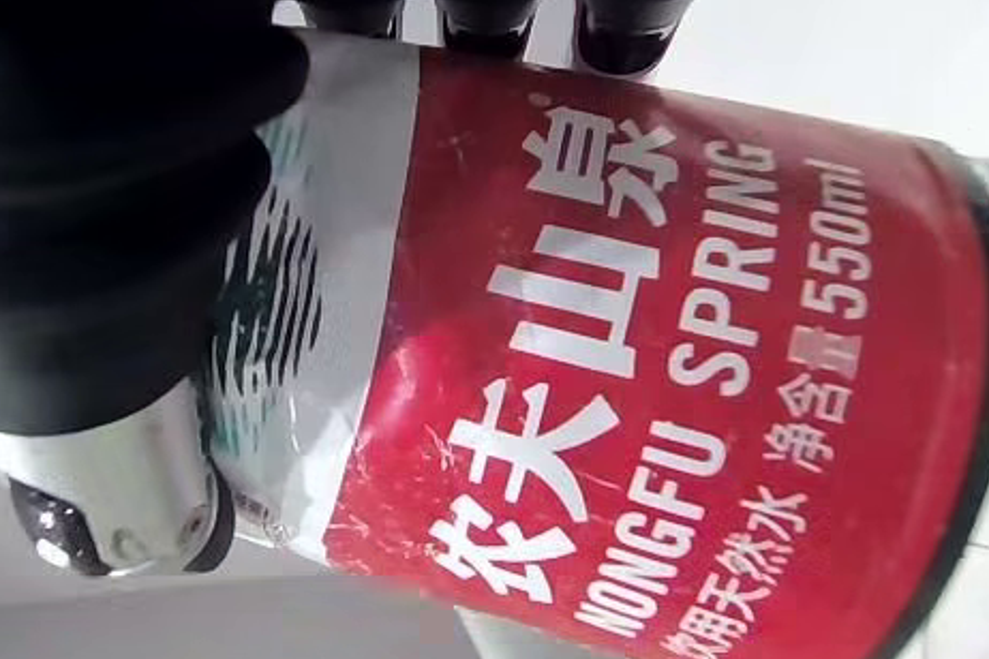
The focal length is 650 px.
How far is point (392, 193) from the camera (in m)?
0.08
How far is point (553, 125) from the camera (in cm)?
8.2
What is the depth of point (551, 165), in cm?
7.9
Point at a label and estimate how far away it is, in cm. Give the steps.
Pixel: (673, 411)
Edges: (382, 325), (984, 449)
Size in the image = √((984 − 382)² + (449 − 325)²) = 615 px
Physical size ≈ 6.8 cm
Distance = focal length × physical size ÷ size in the image = 650 × 6.8 ÷ 615 = 7.2 cm
